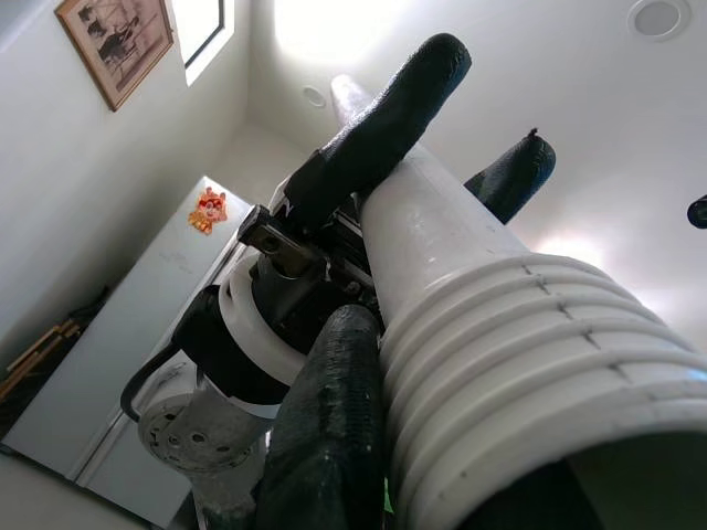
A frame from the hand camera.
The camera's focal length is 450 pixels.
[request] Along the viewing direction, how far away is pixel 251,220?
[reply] ~14.3 cm.
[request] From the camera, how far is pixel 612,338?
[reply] ~7.4 cm.
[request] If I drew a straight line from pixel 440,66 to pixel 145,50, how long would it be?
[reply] ~116.7 cm.
